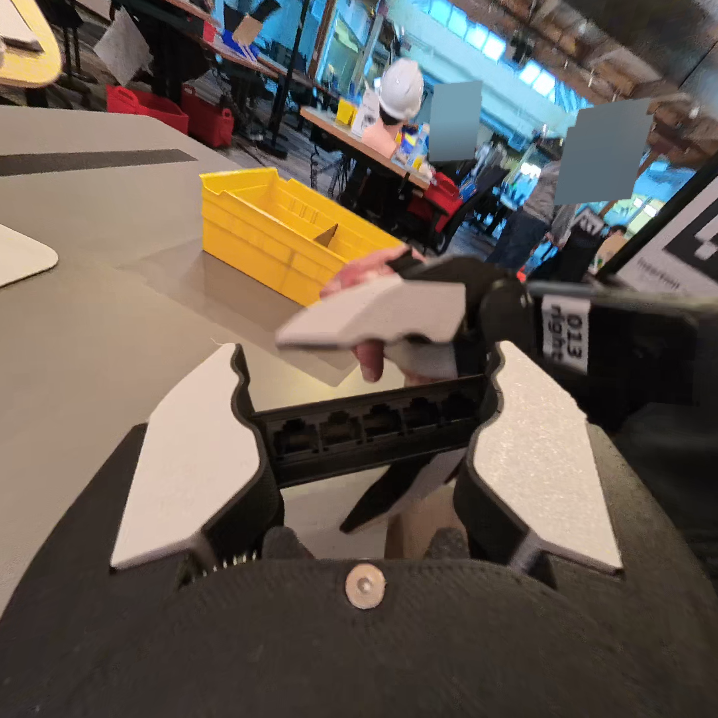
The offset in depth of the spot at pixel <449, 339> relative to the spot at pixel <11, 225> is -0.208 metres.
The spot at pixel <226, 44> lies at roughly 3.055 metres from the camera.
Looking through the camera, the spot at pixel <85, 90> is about 2.494 metres away.
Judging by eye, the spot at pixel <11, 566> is 0.181 metres from the camera.
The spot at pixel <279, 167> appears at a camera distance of 3.593 metres.
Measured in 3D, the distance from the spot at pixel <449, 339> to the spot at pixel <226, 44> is 4.296 metres.
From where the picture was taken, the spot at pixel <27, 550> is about 0.188 metres away.
